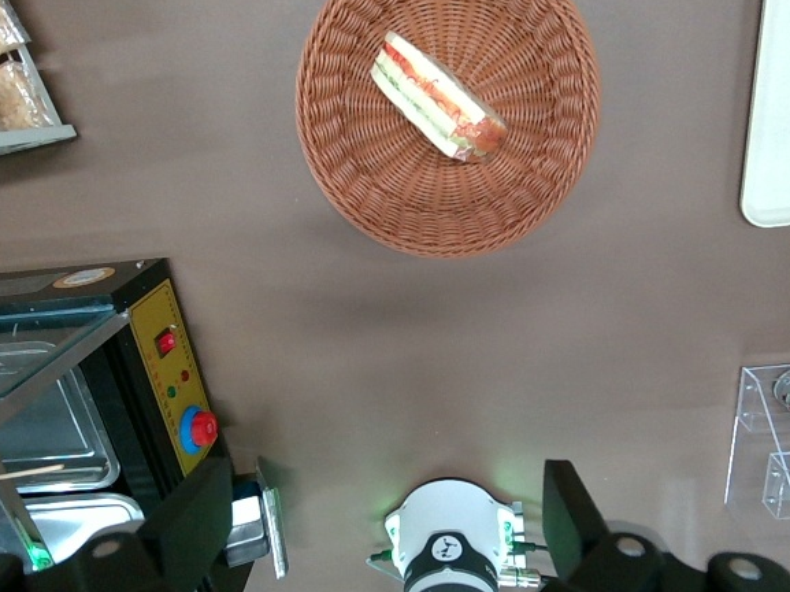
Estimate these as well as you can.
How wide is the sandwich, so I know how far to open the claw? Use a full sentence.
The sandwich measures 53 millimeters across.
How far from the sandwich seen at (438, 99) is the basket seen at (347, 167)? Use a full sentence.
The actual distance between the basket and the sandwich is close to 148 millimeters.
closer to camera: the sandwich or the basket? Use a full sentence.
Checking the sandwich against the basket, the one with less depth is the sandwich.
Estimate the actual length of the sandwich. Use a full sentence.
Judging from the image, the sandwich is about 146 millimeters long.
